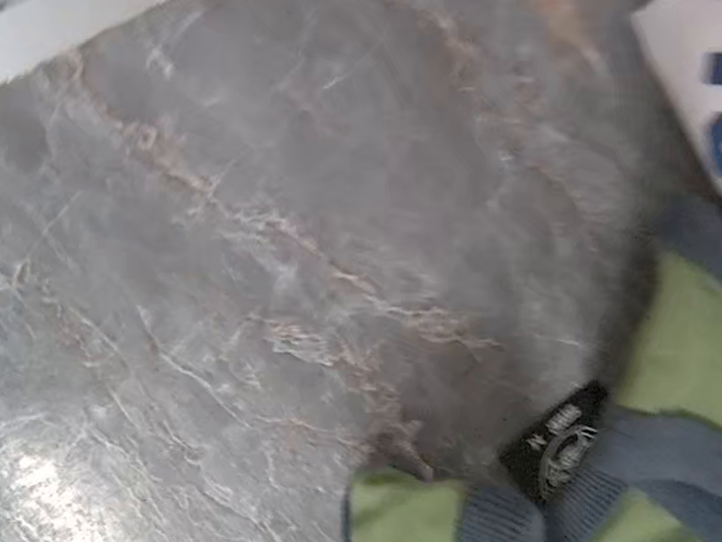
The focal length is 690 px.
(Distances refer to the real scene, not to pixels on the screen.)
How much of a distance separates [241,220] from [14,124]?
57 millimetres

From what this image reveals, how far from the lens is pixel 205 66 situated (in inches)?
7.81

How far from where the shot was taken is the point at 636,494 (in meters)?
0.20

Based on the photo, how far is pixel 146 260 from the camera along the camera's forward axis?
197 millimetres

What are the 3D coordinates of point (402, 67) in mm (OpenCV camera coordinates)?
(14, -51, 200)

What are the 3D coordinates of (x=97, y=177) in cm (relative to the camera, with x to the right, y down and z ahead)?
(-6.5, -2.1, 19.7)

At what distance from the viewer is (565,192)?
201 millimetres

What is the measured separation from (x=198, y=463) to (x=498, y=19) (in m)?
0.14

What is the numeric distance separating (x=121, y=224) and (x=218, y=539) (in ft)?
0.28

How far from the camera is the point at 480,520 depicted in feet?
0.59

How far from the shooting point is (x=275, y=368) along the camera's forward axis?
0.20 m

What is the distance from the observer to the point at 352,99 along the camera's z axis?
20.0cm

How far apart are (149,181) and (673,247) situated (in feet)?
0.49

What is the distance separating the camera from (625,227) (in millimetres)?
202

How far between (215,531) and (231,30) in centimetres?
12.7

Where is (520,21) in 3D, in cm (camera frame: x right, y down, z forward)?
(4.7, -6.5, 20.2)

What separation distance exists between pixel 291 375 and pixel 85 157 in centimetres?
7.3

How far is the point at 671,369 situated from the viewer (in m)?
0.19
